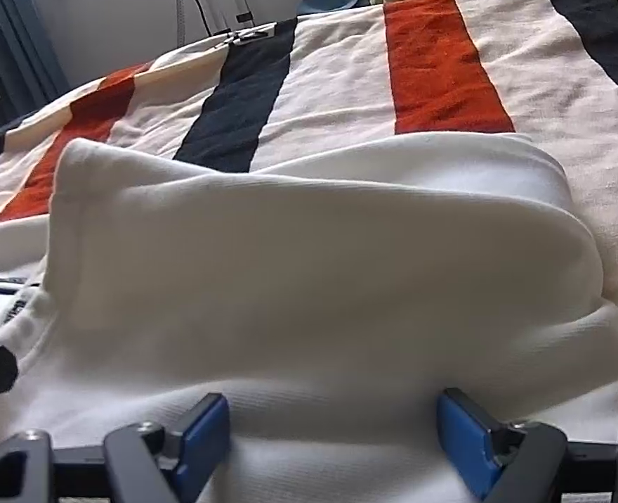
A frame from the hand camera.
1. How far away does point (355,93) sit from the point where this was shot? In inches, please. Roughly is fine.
19 inches
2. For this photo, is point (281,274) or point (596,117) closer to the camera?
point (281,274)
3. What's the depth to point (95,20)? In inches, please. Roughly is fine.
67 inches
